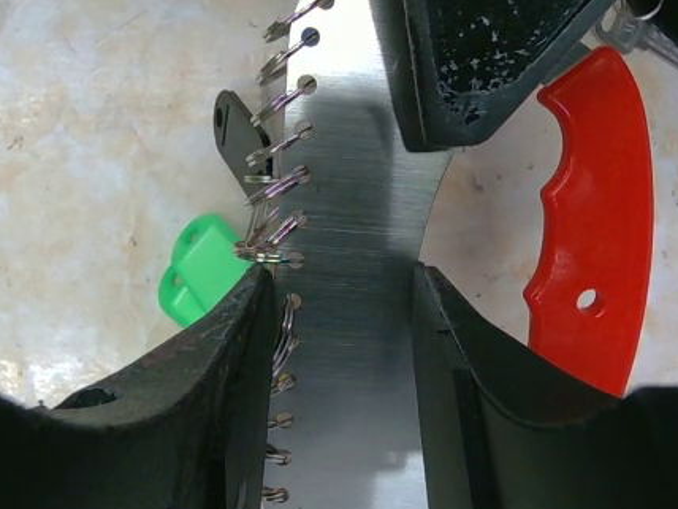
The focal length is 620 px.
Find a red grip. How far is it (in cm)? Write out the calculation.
Pixel: (586, 292)
Edges: (545, 217), (651, 224)
Apparent size = sqrt((651 - 545)**2 + (224 - 217)**2) = 106 px
Actual size ~ 2.5 cm
Distance = focal length * actual size / apparent size = 620 * 2.5 / 106 = 14.6 cm
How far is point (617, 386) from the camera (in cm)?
14.7
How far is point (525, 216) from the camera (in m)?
0.24
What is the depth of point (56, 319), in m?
0.20
